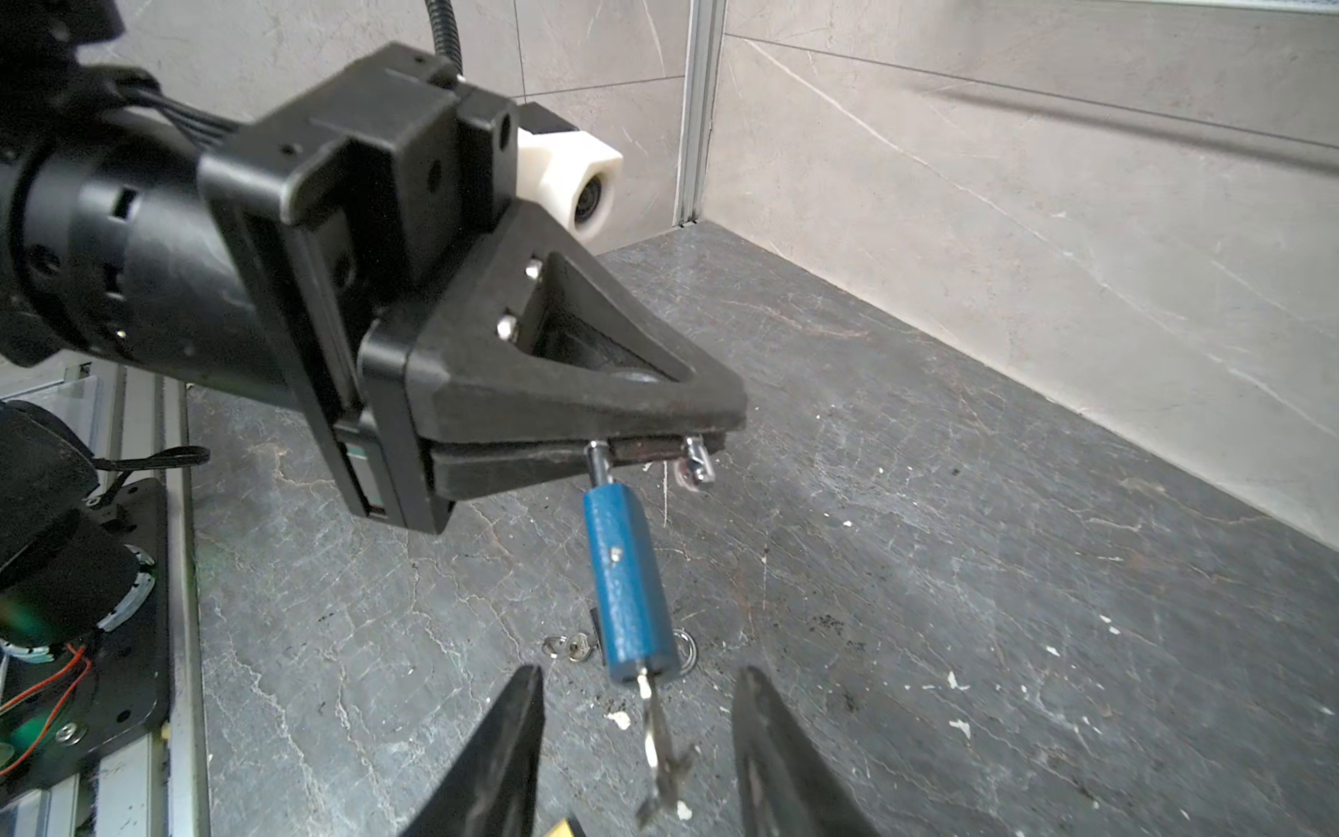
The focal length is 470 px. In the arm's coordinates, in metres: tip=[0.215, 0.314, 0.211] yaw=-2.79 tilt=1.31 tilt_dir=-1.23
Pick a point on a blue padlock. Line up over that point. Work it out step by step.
Blue padlock: at (626, 586)
Going straight down, the gripper lands at: (634, 686)
Offset right in the image ≈ -0.003 m
Offset up in the image ≈ 0.007 m
Image right, in the arm's axes = (cos(yaw), sin(yaw)) = (cos(-2.79), sin(-2.79)) = (-0.939, -0.344)
Image up, in the arm's axes = (-sin(yaw), cos(yaw)) = (0.344, -0.939)
Move = offset right × image right + offset up × image up = -0.003 × (-0.939, -0.344) + 0.007 × (0.344, -0.939) = (0.005, -0.006) m
Target = tip + move = (0.215, 0.314) + (0.005, -0.006) = (0.220, 0.308) m
Distance to move = √(0.005² + (-0.006)²) = 0.008 m
Lined up before the move (within 0.02 m)? 0.008 < 0.02, so yes
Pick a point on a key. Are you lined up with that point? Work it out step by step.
Key: at (656, 731)
Going straight down, the gripper lands at: (634, 686)
Offset right in the image ≈ 0.003 m
Offset up in the image ≈ -0.011 m
Image right, in the arm's axes = (cos(yaw), sin(yaw)) = (cos(-2.79), sin(-2.79)) = (-0.939, -0.344)
Image up, in the arm's axes = (-sin(yaw), cos(yaw)) = (0.344, -0.939)
Move = offset right × image right + offset up × image up = 0.003 × (-0.939, -0.344) + (-0.011) × (0.344, -0.939) = (-0.007, 0.009) m
Target = tip + move = (0.215, 0.314) + (-0.007, 0.009) = (0.208, 0.323) m
Distance to move = √((-0.007)² + 0.009²) = 0.011 m
Lined up (within 0.02 m)? 0.011 < 0.02, so yes
